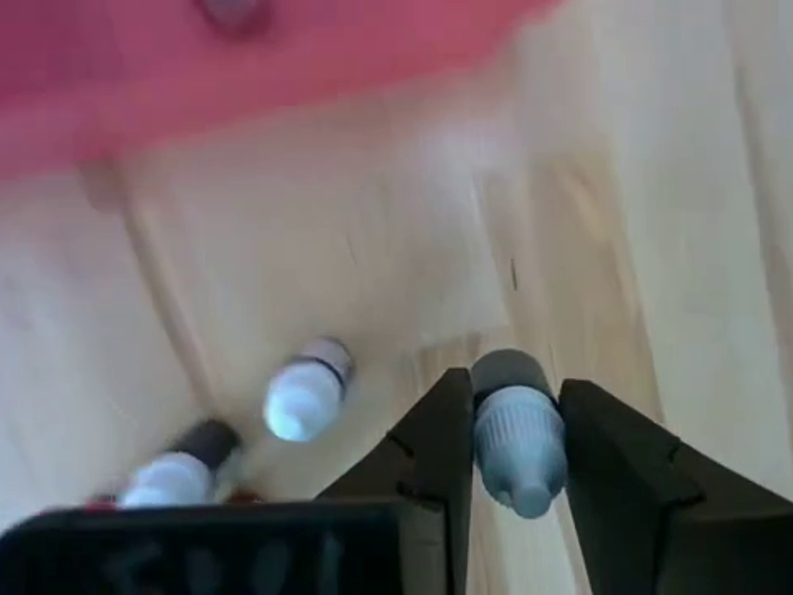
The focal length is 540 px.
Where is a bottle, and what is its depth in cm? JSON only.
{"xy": [309, 382], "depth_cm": 13.4}
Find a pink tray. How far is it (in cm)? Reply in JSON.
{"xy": [81, 76], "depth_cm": 14.8}
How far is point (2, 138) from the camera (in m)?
0.15
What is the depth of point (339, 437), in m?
0.17
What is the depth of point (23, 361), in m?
0.16
